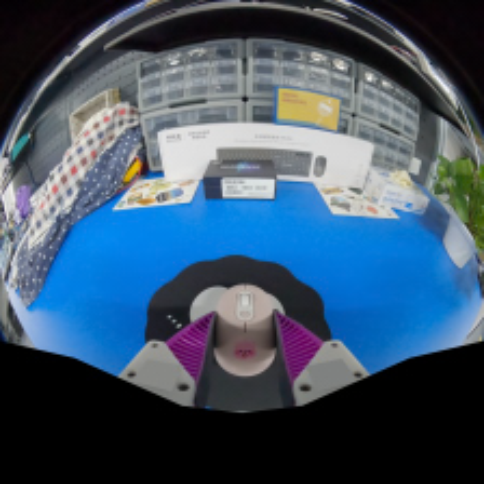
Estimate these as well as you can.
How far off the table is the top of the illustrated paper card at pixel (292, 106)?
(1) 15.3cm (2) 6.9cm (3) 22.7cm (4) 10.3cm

(3)

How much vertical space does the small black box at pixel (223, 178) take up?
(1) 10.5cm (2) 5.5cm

(2)

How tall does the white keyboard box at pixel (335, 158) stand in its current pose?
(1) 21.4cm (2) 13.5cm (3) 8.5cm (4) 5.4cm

(2)

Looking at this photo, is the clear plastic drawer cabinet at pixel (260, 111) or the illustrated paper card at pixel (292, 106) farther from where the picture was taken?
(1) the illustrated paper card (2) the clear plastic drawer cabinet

(2)

